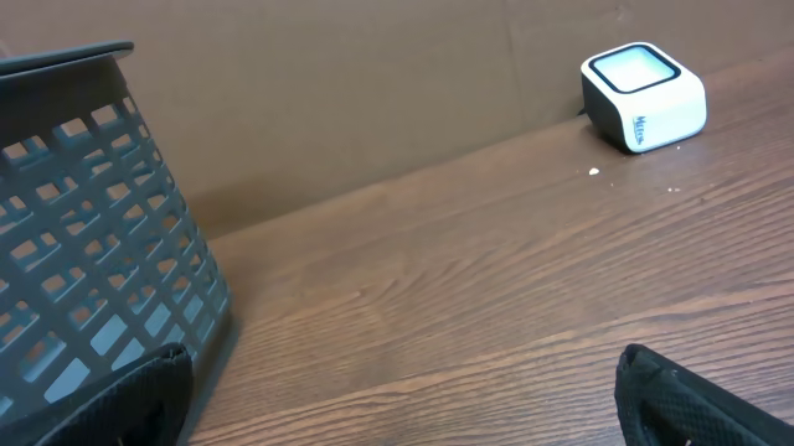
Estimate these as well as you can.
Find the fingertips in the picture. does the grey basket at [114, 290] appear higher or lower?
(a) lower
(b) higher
(b) higher
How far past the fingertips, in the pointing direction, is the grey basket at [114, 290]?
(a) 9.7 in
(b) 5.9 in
(b) 5.9 in
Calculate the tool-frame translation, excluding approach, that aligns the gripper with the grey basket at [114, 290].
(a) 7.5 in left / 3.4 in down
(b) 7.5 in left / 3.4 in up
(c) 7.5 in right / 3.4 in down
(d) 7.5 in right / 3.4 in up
(a) 7.5 in left / 3.4 in down
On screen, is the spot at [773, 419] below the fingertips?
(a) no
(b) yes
(b) yes
